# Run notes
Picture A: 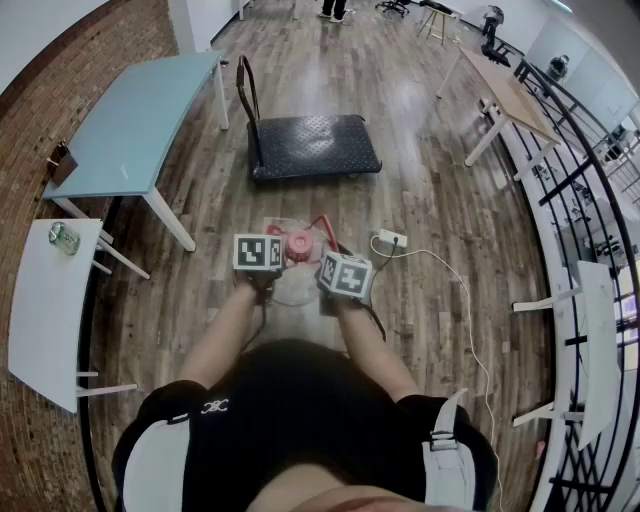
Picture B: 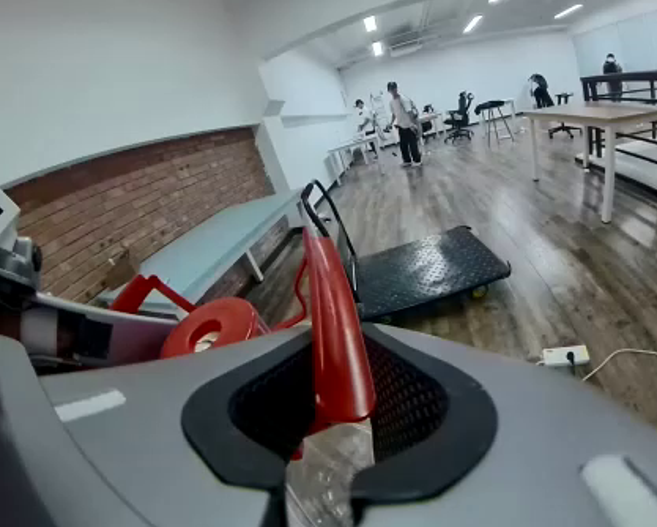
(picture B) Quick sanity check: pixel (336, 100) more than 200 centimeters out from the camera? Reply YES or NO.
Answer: YES.
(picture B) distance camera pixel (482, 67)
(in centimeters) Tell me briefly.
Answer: The camera sees pixel (482, 67) at a depth of 419 centimeters.
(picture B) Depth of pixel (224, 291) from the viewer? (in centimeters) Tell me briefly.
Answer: Seen from the camera, pixel (224, 291) lies at a depth of 184 centimeters.
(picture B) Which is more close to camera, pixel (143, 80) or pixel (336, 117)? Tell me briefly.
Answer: Of pixel (143, 80) and pixel (336, 117), the shallower in depth is pixel (143, 80).
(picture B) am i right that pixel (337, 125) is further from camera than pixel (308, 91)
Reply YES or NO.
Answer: YES.
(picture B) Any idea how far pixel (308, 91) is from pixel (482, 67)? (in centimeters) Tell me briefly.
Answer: The distance separating pixel (308, 91) and pixel (482, 67) is roughly 516 centimeters.
